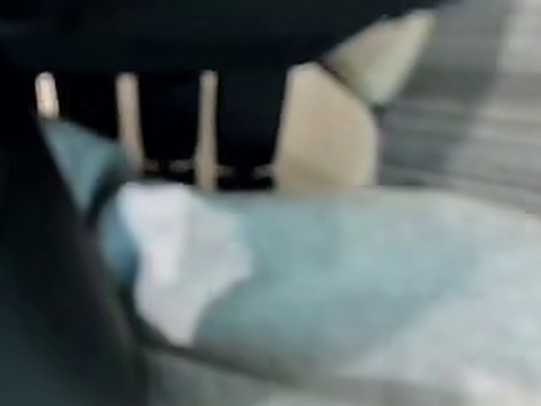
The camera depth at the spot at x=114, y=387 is 9 cm.
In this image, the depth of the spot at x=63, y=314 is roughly 7 cm.
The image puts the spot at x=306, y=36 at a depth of 7 cm.
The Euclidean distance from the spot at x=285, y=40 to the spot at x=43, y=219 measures 4 cm.
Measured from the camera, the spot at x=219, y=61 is 7 cm away.
